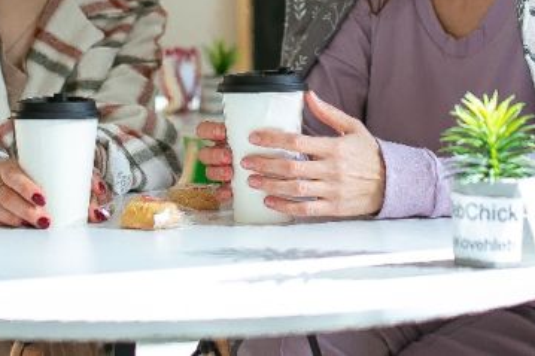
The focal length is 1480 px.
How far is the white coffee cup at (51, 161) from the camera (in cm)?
150.4
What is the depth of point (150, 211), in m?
1.524
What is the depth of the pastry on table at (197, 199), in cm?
166.2
